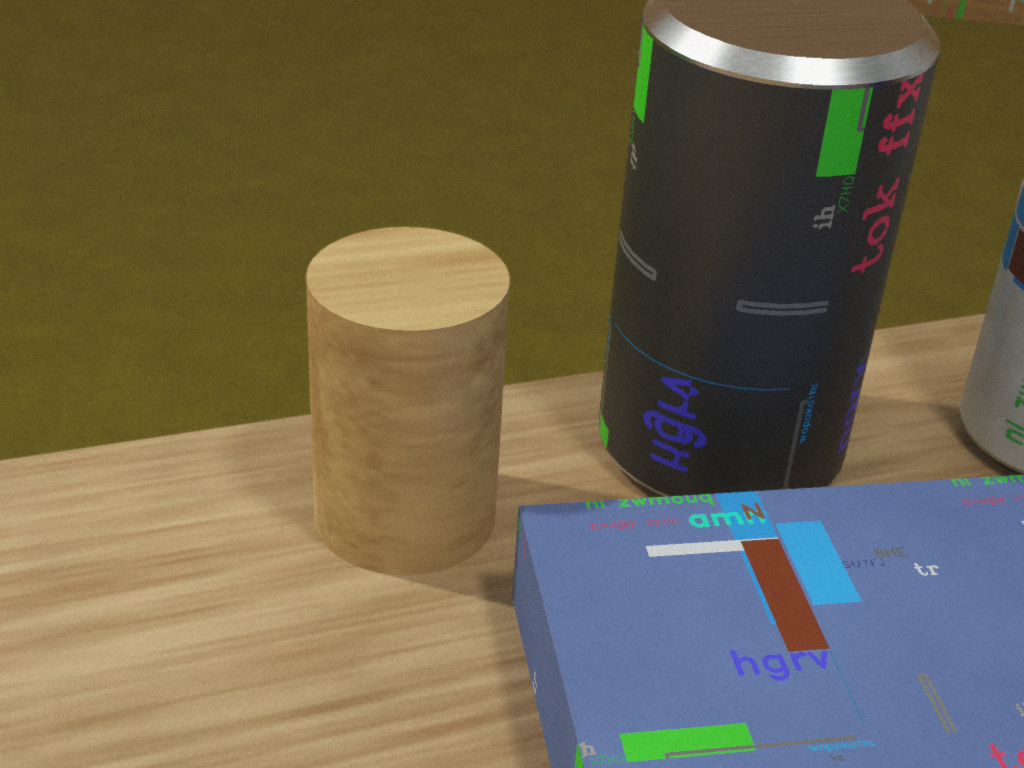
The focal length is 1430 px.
camera depth of the can @ [757, 235] ... 314 mm
the cylinder @ [406, 396] depth value ... 309 mm
point [277, 514] or point [553, 150] in front ... point [277, 514]
depth of point [282, 409] ... 1692 mm
farther from camera (point [634, 483] vs point [371, 671]) ... point [634, 483]
point [116, 502] camera distance ... 355 mm
